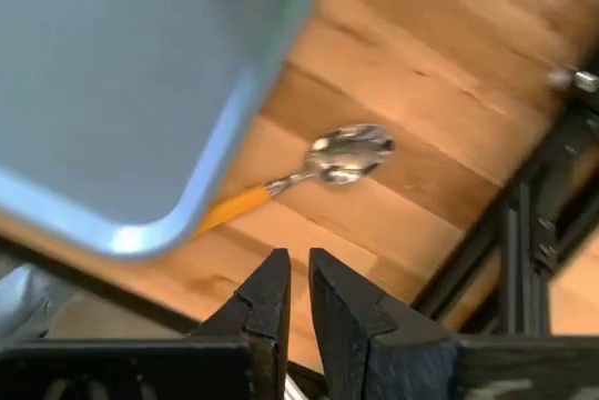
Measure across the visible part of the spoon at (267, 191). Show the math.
Physical size ≈ 16.0 cm
Edges: (201, 222), (388, 135)
Size in pixels = √((388 − 201)² + (222 − 135)²) = 206 px
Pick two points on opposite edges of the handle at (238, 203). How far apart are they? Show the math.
Physical size ≈ 5.9 cm
Edges: (200, 222), (267, 190)
Size in pixels = √((267 − 200)² + (222 − 190)²) = 74 px
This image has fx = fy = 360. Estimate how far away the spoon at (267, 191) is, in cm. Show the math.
Depth = focal length × physical size ÷ size in pixels = 360 × 16.0 ÷ 206 = 28.0 cm
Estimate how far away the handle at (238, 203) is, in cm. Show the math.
Depth = focal length × physical size ÷ size in pixels = 360 × 5.9 ÷ 74 = 28.7 cm
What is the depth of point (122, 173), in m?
0.276
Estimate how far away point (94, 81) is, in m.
0.255
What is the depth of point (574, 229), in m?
0.273
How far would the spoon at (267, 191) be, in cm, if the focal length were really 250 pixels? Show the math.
Depth = focal length × physical size ÷ size in pixels = 250 × 16.0 ÷ 206 = 19.4 cm
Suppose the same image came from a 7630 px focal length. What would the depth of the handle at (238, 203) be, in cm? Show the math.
Depth = focal length × physical size ÷ size in pixels = 7630 × 5.9 ÷ 74 = 608.3 cm
